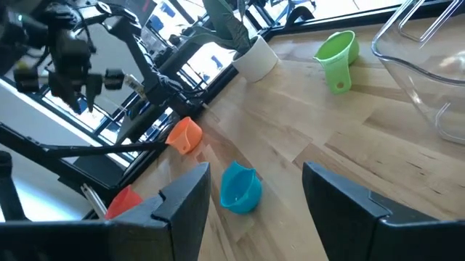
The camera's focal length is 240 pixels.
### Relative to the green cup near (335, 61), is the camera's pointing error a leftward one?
Yes

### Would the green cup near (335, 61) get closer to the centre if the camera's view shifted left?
No

